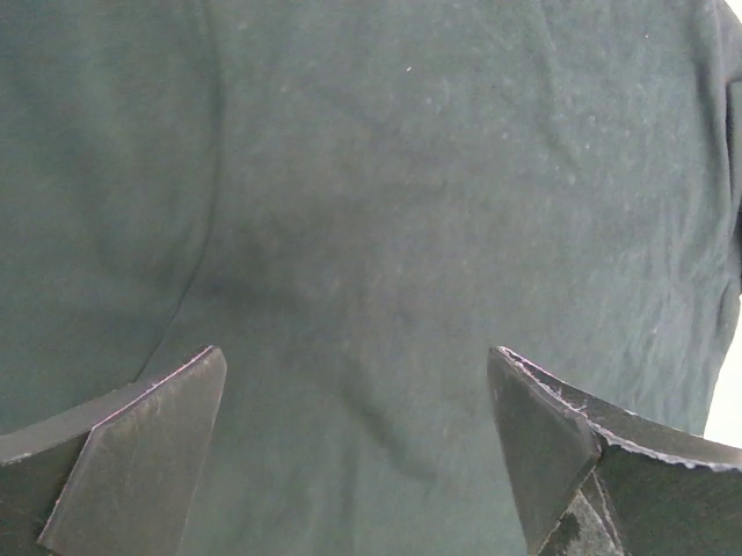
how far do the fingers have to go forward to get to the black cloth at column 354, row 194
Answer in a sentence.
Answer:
For the fingertips to be even with the black cloth at column 354, row 194, the arm must advance 94 millimeters.
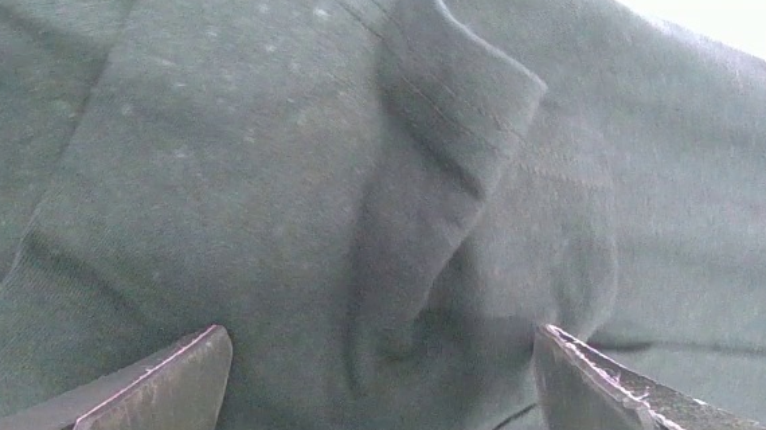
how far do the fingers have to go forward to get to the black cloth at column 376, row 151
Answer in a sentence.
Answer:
For the fingertips to be even with the black cloth at column 376, row 151, the arm must advance 41 millimeters.
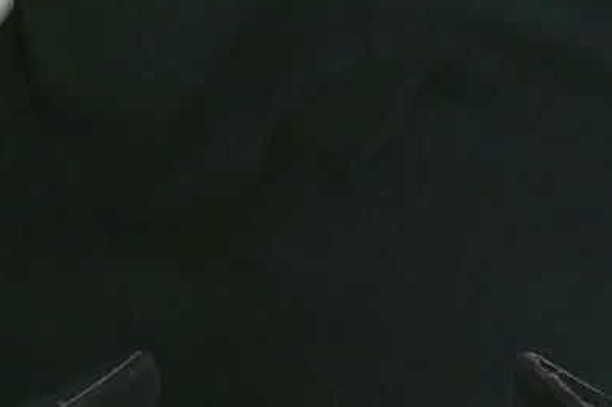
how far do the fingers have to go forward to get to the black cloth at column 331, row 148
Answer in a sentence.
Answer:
For the fingertips to be even with the black cloth at column 331, row 148, the arm must advance 155 millimeters.
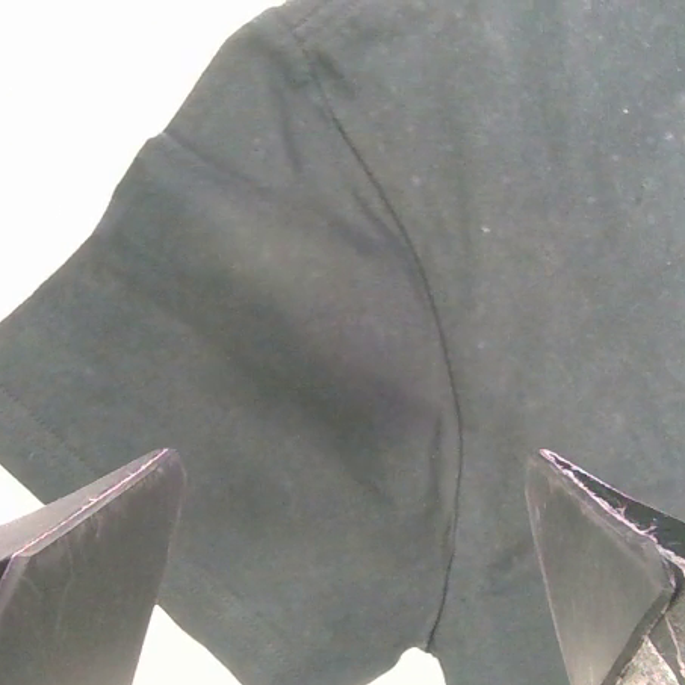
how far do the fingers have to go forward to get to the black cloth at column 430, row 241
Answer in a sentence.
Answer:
For the fingertips to be even with the black cloth at column 430, row 241, the arm must advance 86 millimeters.
